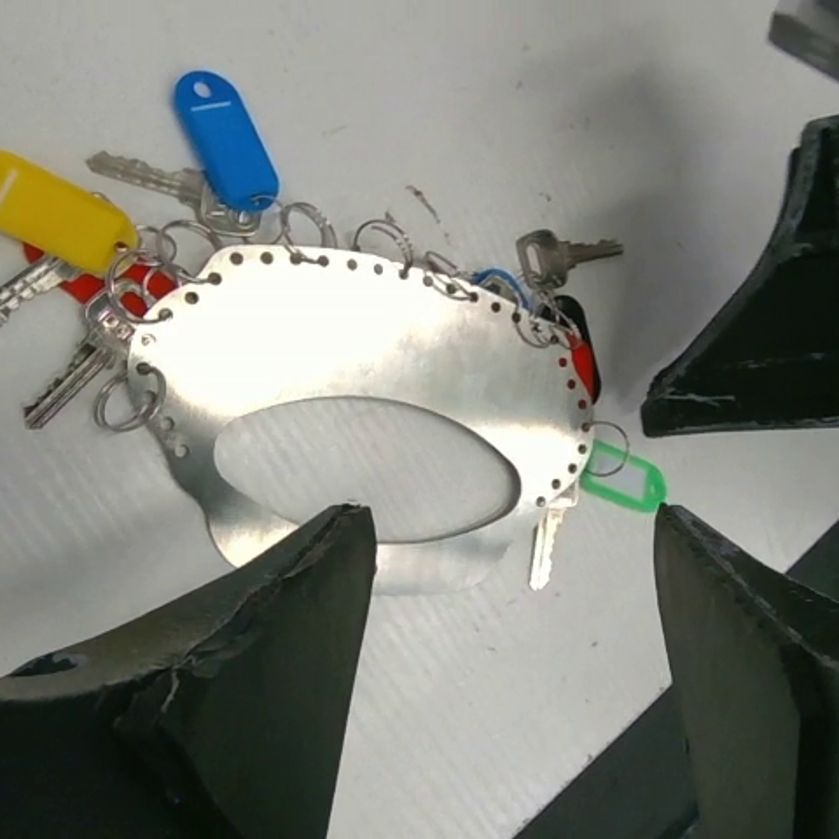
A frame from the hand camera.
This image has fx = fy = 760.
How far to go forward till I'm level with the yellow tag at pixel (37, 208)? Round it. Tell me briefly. The yellow tag at pixel (37, 208) is 5 inches ahead.
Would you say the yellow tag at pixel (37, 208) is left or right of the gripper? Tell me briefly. Should be left.
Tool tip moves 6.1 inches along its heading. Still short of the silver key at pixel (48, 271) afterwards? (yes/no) no
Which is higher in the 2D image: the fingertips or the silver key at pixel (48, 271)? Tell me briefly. The silver key at pixel (48, 271) is higher in the 2D image.
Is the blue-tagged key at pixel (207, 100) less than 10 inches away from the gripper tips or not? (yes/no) yes
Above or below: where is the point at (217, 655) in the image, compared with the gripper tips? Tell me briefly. In the image, the point at (217, 655) is below the gripper tips.
